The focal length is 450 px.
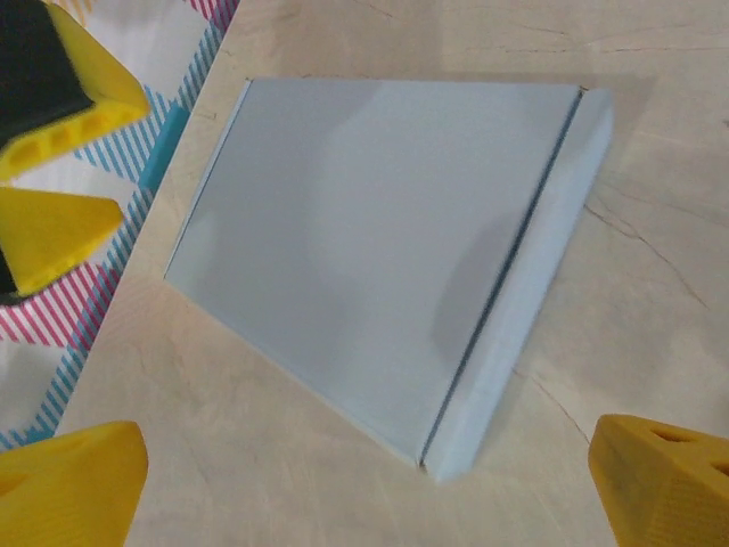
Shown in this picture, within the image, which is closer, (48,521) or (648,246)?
(48,521)

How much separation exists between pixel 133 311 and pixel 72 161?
0.526 ft

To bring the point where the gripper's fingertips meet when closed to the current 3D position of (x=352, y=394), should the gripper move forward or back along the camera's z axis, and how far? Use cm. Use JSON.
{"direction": "forward", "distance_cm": 6.9}

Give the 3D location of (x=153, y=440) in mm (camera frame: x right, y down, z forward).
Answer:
(-130, 104, 281)

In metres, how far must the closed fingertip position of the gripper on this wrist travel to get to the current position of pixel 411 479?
0.09

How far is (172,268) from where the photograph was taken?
10.25 inches

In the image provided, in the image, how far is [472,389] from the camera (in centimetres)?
13.7

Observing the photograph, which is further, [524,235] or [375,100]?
[375,100]

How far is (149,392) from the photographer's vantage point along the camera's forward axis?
298 millimetres

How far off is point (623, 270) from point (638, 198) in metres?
0.03

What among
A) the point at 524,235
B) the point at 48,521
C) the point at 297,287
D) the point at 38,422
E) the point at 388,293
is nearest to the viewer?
the point at 48,521

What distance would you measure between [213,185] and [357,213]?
0.11 m

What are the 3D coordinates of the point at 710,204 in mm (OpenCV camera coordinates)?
(109, -22, 138)

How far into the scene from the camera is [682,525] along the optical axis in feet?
0.22

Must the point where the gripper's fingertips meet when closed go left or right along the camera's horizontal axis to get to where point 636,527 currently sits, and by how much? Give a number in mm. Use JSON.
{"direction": "right", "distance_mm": 48}

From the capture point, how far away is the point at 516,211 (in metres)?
0.14

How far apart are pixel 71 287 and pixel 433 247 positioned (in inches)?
15.79

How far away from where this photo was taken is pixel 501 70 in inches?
7.78

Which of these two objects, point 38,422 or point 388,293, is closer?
point 388,293

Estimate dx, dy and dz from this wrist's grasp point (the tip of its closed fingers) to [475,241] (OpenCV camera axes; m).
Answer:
(0.037, -0.046, 0.055)

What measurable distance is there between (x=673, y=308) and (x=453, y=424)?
77 mm

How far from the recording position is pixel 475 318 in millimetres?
141

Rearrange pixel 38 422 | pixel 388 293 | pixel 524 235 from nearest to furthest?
pixel 524 235 < pixel 388 293 < pixel 38 422

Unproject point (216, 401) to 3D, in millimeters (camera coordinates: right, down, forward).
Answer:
(-81, 72, 254)

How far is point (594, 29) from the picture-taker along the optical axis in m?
0.18

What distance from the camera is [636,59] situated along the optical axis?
164mm
